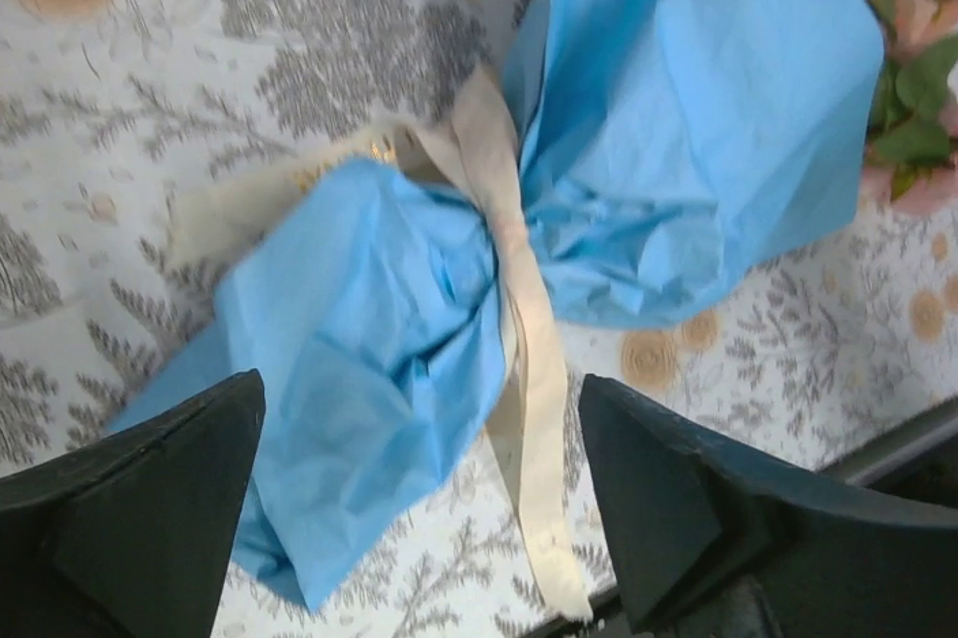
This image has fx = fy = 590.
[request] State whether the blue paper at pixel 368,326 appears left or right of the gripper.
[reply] Left.
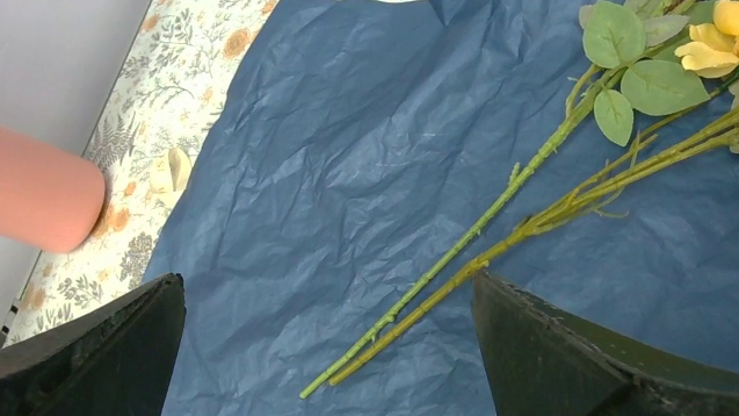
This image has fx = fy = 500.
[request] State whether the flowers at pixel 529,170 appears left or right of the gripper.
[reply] Right.
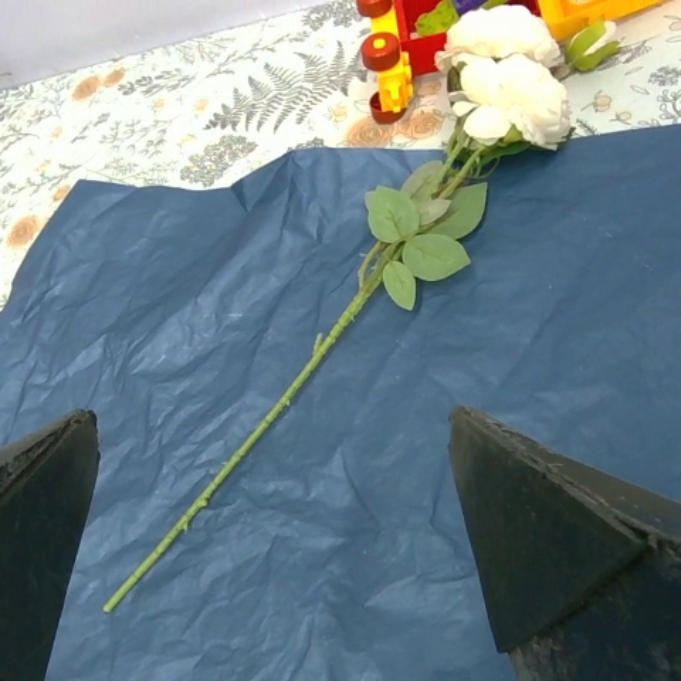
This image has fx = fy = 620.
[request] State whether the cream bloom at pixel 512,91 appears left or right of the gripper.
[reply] Right.
